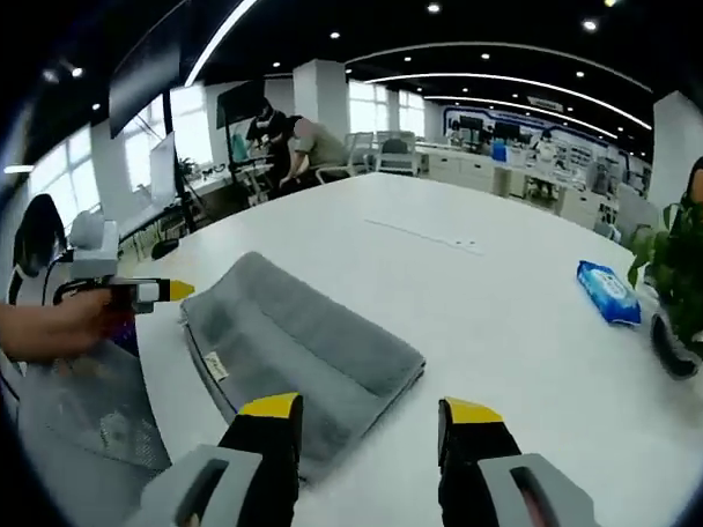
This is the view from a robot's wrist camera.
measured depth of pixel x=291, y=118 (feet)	6
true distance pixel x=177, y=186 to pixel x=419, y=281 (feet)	3
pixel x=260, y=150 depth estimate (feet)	7
